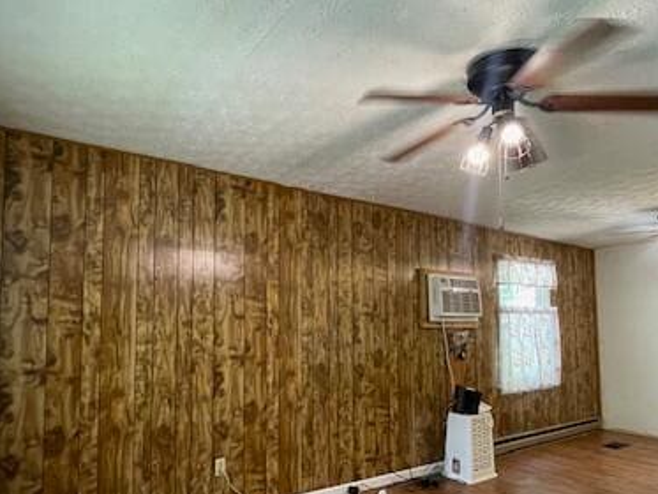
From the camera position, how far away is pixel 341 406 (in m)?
3.42

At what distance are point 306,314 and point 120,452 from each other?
1536mm

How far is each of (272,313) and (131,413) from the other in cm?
113

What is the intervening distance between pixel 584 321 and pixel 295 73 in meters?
5.38

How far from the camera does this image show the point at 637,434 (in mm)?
5298

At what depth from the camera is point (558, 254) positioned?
5.68 m

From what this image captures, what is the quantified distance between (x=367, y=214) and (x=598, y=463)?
3.21m

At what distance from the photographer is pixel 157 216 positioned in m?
2.82

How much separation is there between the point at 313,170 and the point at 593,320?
4738 millimetres

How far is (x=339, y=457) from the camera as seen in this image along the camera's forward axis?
3.32 m

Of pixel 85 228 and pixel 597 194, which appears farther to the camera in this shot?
pixel 597 194

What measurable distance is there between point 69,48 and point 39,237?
1095mm

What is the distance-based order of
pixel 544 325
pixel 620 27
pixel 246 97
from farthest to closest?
pixel 544 325 > pixel 246 97 > pixel 620 27

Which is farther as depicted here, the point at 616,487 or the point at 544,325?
the point at 544,325

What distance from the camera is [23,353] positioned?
7.39ft

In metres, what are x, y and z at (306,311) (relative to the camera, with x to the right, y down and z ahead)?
(-0.18, 0.50, 3.37)

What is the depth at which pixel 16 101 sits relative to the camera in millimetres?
2170

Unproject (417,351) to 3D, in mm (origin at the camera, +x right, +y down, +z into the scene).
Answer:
(777, 960, 4004)

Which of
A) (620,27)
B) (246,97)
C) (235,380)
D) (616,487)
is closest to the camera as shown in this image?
(620,27)

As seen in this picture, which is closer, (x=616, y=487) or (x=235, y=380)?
(x=235, y=380)

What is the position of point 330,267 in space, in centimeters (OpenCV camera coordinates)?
(0, 18, 358)

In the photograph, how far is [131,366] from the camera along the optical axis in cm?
255

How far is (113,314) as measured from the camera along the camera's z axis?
2558 millimetres
